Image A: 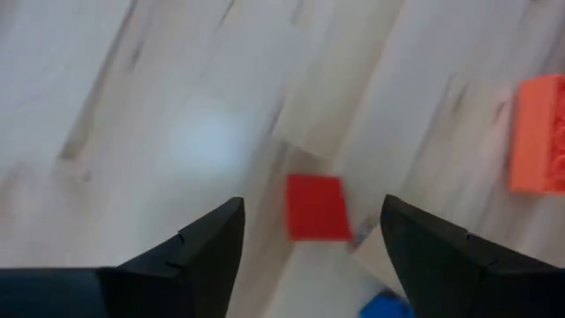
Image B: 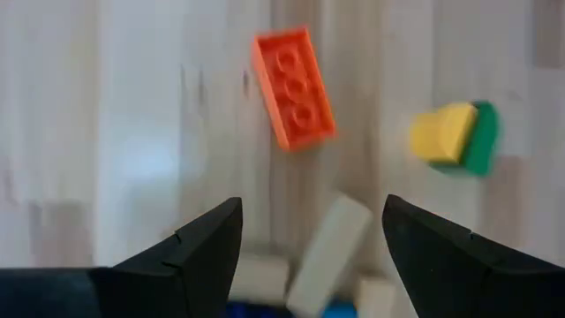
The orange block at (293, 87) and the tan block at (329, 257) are 4 in apart.
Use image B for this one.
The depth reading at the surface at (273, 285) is 7 in.
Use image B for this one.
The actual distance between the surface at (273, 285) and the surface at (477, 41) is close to 9 in.
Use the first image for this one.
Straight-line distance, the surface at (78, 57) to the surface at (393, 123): 7 in.
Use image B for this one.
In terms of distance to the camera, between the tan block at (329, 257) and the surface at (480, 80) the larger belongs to the surface at (480, 80).
